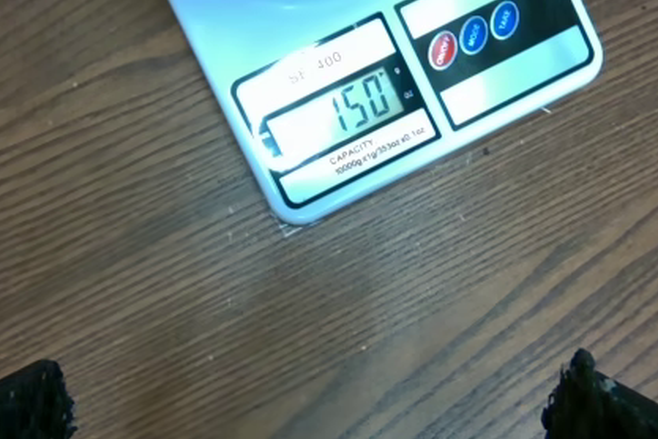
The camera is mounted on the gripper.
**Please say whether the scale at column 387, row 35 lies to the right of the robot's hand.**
Yes.

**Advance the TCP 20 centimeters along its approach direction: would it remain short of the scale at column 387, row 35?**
No.

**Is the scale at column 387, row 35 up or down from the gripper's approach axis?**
Up.

